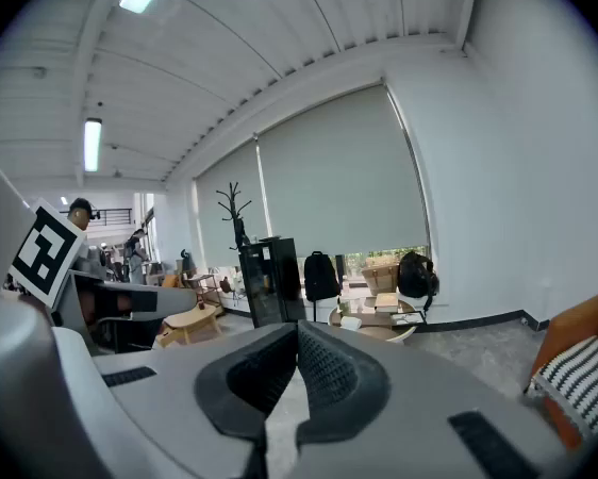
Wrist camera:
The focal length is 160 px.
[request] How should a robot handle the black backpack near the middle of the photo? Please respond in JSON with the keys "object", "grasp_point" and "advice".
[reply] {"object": "black backpack", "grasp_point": "top handle or an accessible strap", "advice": "Grip firmly, lift slowly in case it is heavy, and keep loose straps from catching on nearby furniture."}
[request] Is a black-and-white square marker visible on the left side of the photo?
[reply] Yes, a black-and-white square marker is visible on the left.
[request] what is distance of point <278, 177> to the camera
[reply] about 2.10 m
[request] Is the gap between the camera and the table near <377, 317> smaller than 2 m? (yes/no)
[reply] yes
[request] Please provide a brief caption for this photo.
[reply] Gripper view of a bright indoor workspace
